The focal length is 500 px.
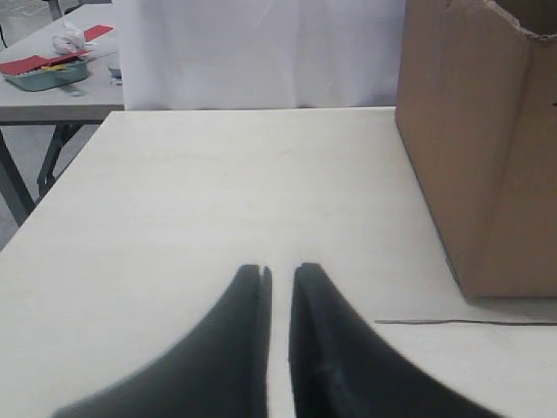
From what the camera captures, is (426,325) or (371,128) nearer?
(426,325)

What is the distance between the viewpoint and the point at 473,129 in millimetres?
329

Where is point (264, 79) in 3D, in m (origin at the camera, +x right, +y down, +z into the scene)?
(-0.019, -0.175, 0.672)

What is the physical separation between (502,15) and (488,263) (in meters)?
0.156

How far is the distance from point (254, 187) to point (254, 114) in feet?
0.613

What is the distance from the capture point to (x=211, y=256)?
434 millimetres

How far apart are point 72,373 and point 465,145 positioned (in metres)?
0.309

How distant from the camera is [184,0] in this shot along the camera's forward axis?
62.6 centimetres

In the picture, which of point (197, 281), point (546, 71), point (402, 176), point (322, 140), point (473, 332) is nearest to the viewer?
point (546, 71)

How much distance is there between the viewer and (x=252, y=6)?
62.3 centimetres

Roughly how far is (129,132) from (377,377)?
62.7cm

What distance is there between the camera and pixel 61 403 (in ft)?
1.086

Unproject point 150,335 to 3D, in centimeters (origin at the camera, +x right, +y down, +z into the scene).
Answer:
(-9.1, 9.0, 36.7)

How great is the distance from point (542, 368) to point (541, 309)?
0.169ft

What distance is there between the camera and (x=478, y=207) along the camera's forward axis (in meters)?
0.328

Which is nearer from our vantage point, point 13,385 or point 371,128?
point 13,385

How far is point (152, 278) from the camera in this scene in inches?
16.39

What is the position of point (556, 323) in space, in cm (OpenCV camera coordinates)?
(18.5, 7.6, 34.0)

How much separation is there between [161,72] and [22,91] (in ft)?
1.182

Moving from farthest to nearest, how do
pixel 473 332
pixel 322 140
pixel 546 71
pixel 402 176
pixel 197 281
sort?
pixel 322 140 → pixel 402 176 → pixel 197 281 → pixel 473 332 → pixel 546 71

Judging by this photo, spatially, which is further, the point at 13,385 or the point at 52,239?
the point at 52,239

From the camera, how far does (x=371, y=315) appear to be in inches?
14.17

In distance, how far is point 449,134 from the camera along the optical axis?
0.385 m
